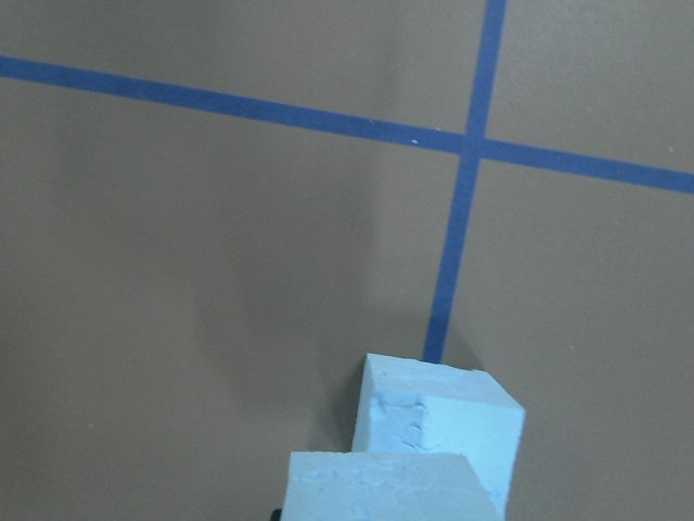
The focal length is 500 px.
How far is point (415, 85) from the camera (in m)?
0.25
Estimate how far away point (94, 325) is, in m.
0.25
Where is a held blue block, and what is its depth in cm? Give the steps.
Position in the image: (380, 490)
Edges: (286, 486), (483, 486)
Apparent size = 483 - 286 = 197 px
Actual size ≈ 5.5 cm
Depth = focal length * actual size / apparent size = 500 * 5.5 / 197 = 14.0 cm
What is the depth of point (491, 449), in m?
0.20
